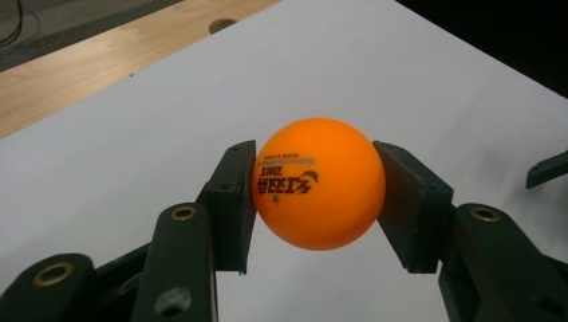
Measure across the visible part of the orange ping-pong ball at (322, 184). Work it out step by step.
Physical span ≈ 4.1 cm
Endpoints: (252, 184), (385, 184)
Apparent span = 385 - 252 = 133 px
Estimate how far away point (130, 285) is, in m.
0.065
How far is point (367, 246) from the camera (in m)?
0.245
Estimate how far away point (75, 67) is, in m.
0.322
